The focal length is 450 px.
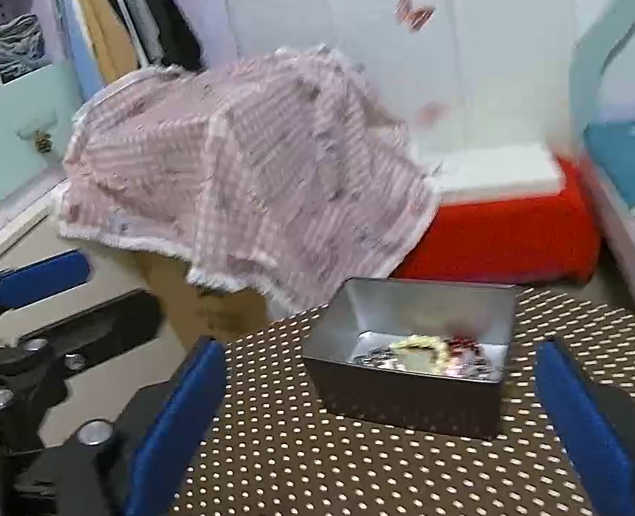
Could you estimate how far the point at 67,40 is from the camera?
3.243ft

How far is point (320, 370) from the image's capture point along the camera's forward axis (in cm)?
32.1

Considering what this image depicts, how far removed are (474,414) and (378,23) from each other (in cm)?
135.1

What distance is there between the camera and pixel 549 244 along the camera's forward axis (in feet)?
4.036

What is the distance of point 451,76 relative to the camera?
4.449 feet

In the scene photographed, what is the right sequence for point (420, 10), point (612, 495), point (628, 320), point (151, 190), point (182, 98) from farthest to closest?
point (420, 10) > point (182, 98) > point (151, 190) > point (628, 320) > point (612, 495)

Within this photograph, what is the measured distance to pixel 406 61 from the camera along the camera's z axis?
53.81 inches

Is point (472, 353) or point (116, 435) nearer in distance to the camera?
point (116, 435)

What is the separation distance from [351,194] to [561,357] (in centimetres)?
117.3

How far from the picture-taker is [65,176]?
1014 millimetres

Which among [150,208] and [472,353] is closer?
[472,353]

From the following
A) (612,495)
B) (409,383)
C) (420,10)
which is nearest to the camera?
(612,495)

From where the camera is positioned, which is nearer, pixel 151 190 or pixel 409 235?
pixel 151 190

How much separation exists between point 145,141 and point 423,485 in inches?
34.35

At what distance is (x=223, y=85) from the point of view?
1.031m

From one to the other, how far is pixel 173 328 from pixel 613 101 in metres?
1.590

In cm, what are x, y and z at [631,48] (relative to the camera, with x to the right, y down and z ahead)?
(100.5, -67.2, 109.6)

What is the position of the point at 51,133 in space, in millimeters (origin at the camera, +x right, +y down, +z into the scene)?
(-683, -293, 976)

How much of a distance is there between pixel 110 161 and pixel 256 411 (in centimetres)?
82.0

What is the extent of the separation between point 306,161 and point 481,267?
2.085ft

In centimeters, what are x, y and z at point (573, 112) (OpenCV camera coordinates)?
(84.5, -48.1, 128.1)

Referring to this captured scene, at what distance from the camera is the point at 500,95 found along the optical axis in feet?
4.417

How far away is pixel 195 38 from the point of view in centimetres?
131.8
